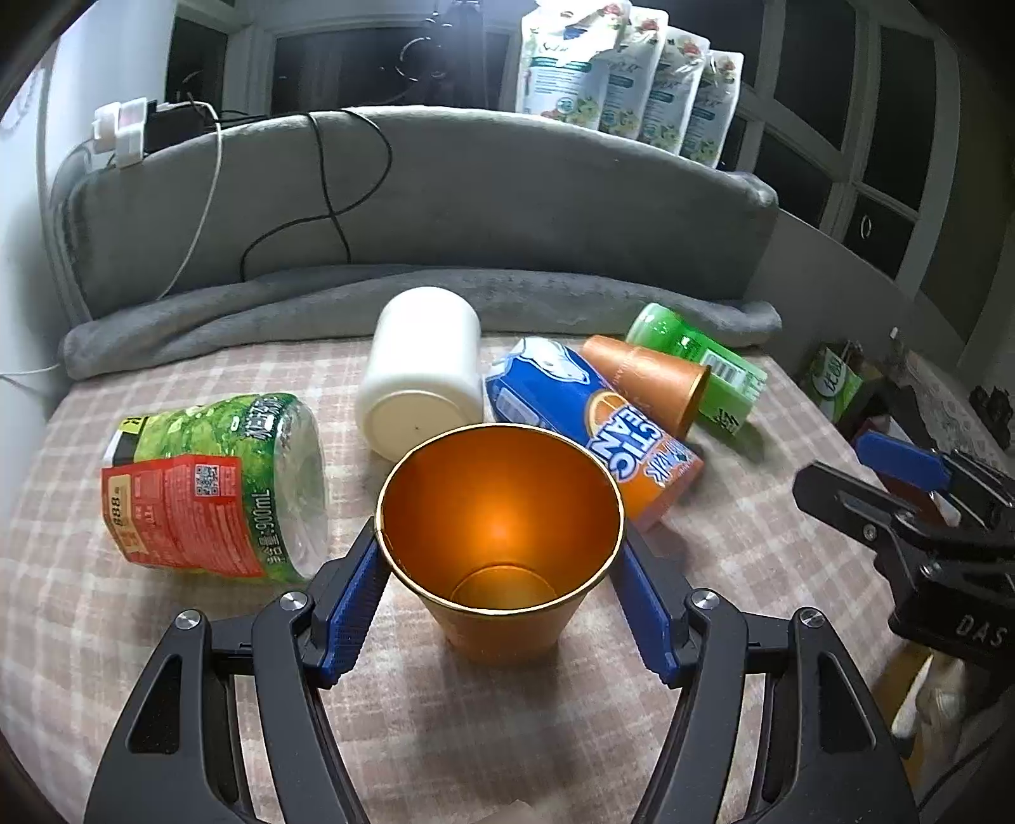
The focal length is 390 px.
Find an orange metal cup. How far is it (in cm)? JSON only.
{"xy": [502, 521], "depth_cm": 15.0}
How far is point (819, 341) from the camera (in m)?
0.538
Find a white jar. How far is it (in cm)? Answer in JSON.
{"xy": [420, 387], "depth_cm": 18.4}
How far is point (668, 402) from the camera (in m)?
0.216
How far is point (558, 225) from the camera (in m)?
0.336
